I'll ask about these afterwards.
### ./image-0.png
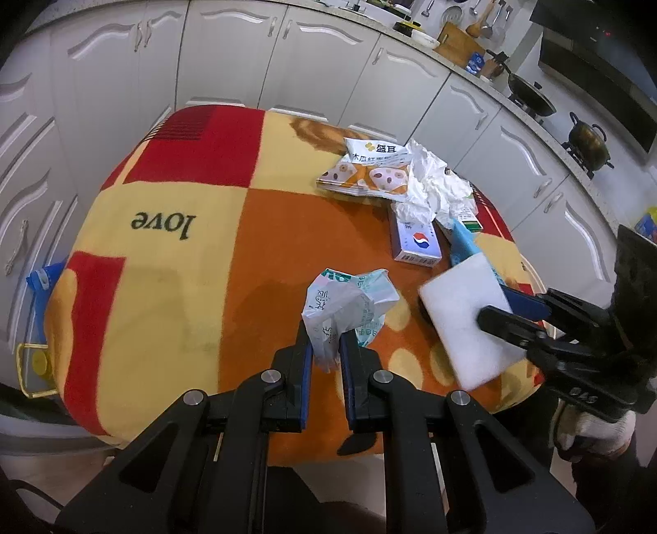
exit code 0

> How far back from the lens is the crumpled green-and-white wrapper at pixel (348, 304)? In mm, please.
Around 111 mm
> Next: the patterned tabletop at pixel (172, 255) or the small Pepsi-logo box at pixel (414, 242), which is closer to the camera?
The patterned tabletop
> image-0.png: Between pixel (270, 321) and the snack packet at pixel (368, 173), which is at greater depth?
The snack packet at pixel (368, 173)
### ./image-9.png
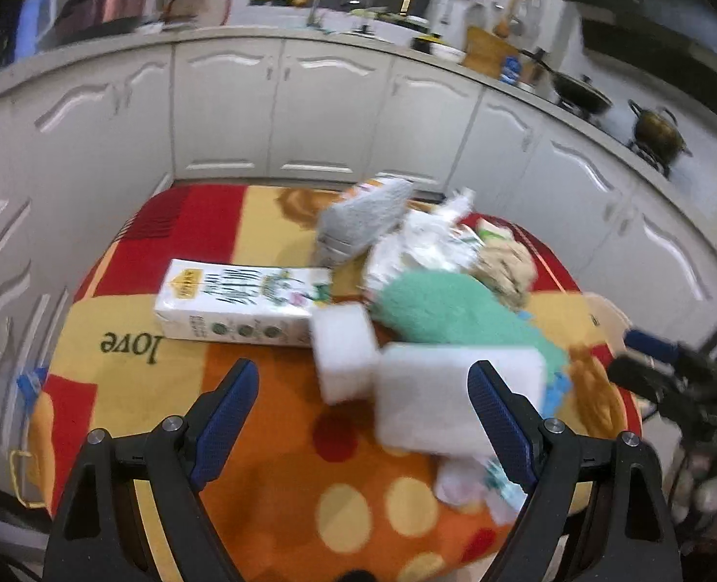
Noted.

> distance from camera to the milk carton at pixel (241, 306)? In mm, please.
Around 176 mm
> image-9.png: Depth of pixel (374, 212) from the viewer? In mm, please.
Around 223 mm
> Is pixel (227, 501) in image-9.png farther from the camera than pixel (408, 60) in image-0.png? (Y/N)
N
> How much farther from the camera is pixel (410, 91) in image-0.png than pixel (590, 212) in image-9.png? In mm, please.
386 mm
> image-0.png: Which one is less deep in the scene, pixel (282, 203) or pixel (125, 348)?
Pixel (125, 348)
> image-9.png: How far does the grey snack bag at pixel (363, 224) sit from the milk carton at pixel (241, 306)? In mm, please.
Around 104 mm
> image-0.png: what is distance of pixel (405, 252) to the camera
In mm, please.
Around 216 mm
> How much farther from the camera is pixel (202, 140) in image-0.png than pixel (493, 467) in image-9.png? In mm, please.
104 mm
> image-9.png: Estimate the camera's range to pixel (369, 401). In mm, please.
Around 188 mm
